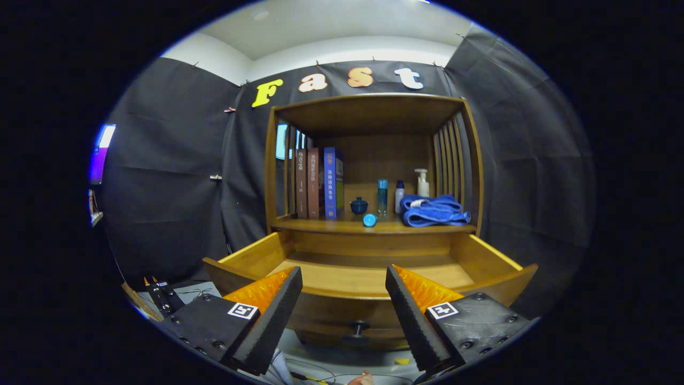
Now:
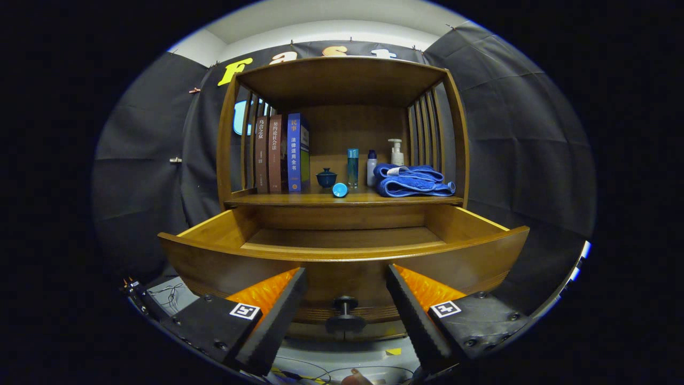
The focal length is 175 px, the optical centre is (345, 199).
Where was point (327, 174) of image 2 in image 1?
[360, 202]
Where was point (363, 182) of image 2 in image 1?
[392, 210]
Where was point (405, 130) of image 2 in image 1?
[431, 158]
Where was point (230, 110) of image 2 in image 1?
[273, 144]
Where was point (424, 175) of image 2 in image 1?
[443, 206]
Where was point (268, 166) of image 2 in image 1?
[308, 194]
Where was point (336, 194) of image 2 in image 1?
[366, 224]
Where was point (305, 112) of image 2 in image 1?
[339, 142]
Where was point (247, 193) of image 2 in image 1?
[289, 218]
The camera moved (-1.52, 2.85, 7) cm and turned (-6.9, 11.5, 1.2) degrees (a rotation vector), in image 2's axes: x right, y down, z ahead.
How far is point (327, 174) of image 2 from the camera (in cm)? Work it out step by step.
Same point in image 1: (360, 202)
Lens distortion: small
Without the rotation = (360, 202) rotated by (6.9, -11.5, -1.2) degrees = (325, 181)
Disparity in y = 181 - 174 = 7 px, too small to triangulate
Depth: about 52.4 cm
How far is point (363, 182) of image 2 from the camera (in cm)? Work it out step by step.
Same point in image 1: (392, 210)
Lens distortion: small
Without the rotation = (392, 210) rotated by (6.9, -11.5, -1.2) degrees = (356, 188)
Disparity in x = 356 - 363 = -7 px, too small to triangulate
Depth: about 62.2 cm
